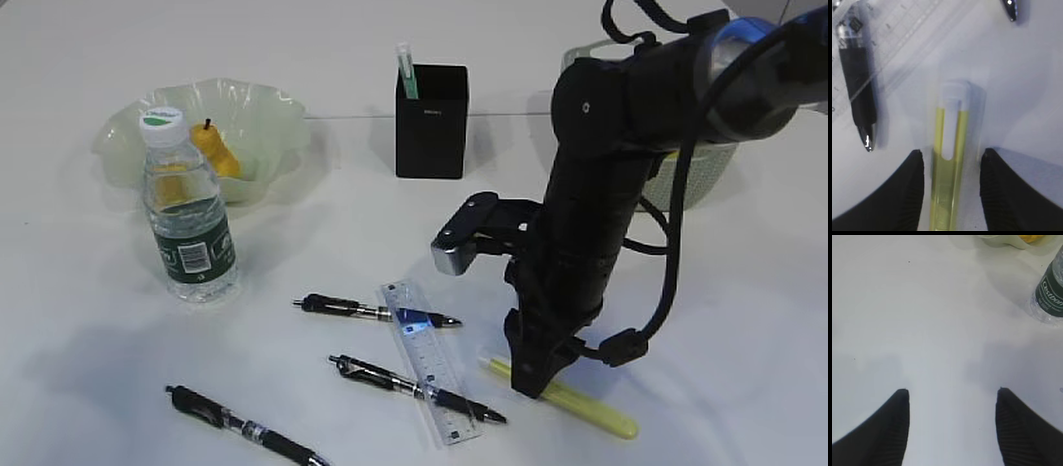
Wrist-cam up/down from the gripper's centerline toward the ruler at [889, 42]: up
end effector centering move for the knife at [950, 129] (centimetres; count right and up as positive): (0.0, 1.8)
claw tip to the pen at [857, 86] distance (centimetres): 5.7
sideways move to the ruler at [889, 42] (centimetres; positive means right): -2.7
